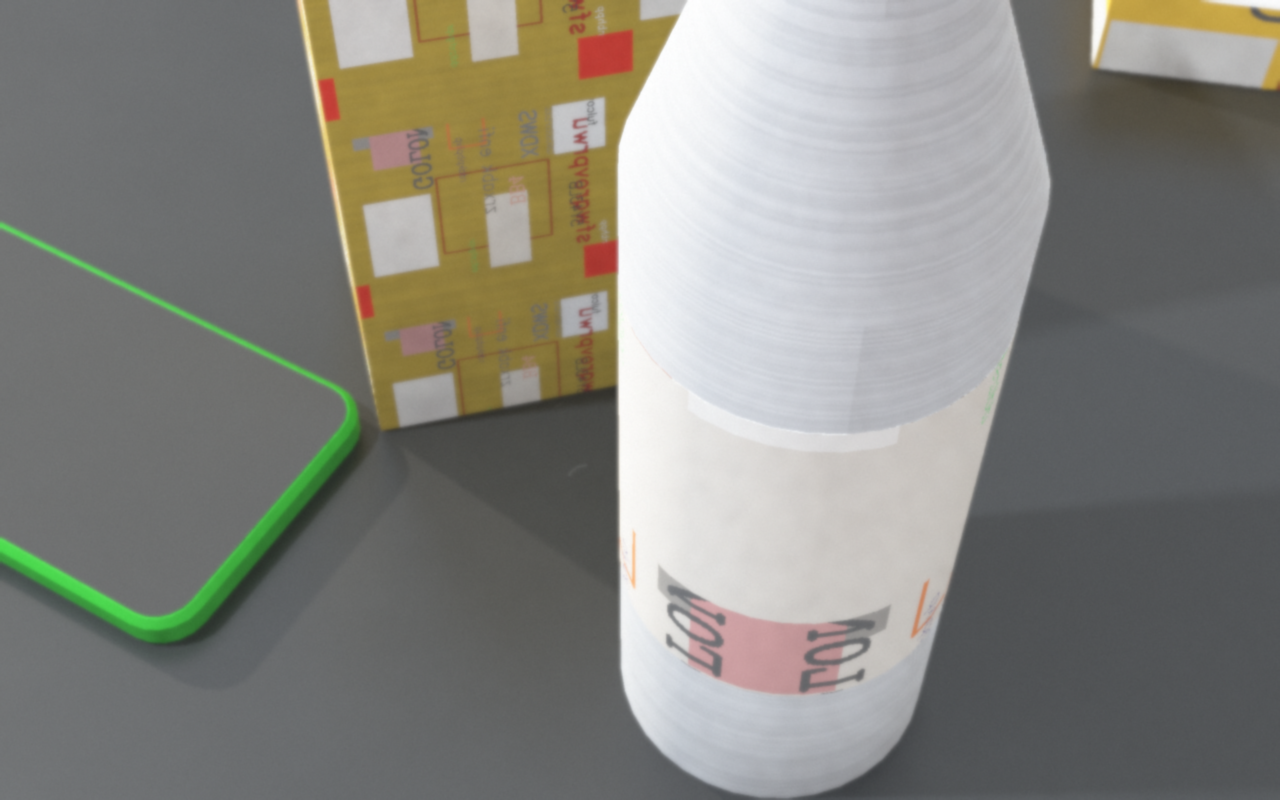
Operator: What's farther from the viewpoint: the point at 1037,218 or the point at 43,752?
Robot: The point at 43,752 is deeper.
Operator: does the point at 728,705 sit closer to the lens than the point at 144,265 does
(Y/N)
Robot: Y.
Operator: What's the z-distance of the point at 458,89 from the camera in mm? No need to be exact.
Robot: 319 millimetres from the camera.
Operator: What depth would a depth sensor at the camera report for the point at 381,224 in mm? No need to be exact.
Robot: That's 340 millimetres.
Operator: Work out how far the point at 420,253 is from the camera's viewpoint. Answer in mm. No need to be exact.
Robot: Approximately 349 millimetres.
